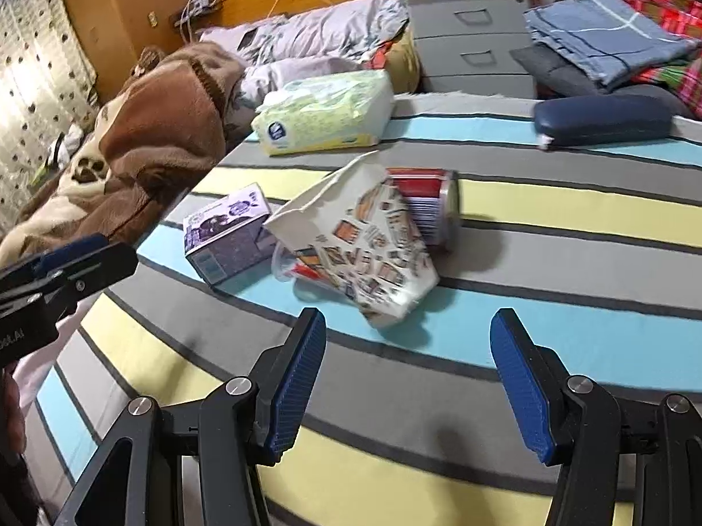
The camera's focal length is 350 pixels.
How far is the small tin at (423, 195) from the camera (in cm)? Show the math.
Actual size ≈ 4.0 cm
Edges: (423, 168), (423, 240)
Size in the image = 240 − 168 = 72 px
Distance = focal length × actual size / size in the image = 350 × 4.0 / 72 = 19.4 cm
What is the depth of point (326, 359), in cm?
17.6
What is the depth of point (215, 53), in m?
0.702
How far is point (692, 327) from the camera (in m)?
0.137
